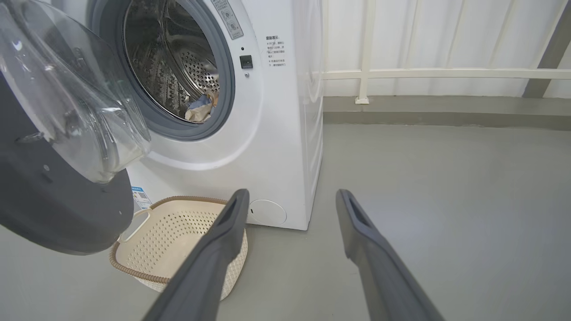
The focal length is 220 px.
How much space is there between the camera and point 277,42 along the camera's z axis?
330mm

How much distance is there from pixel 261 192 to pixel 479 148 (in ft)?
2.903

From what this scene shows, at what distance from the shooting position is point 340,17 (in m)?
0.973

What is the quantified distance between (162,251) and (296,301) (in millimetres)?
374

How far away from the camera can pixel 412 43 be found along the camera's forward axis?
3.195 feet

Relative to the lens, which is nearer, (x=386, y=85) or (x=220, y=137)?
(x=220, y=137)

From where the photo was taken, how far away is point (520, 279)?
0.431 metres

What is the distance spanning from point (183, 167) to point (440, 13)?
3.803 ft

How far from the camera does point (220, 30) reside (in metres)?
0.357

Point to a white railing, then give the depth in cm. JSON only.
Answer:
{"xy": [424, 74], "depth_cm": 99.7}

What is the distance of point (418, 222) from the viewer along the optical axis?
0.584 meters

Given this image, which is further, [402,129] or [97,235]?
[402,129]

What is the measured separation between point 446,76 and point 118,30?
1.224 metres

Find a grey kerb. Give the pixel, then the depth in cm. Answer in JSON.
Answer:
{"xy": [446, 111], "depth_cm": 101.3}

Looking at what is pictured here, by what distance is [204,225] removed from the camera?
606mm

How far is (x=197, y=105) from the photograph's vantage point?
0.583 metres

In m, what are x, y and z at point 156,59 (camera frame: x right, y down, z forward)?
(-0.393, -0.307, 0.660)

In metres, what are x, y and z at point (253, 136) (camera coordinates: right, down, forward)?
(-0.063, -0.046, 0.440)
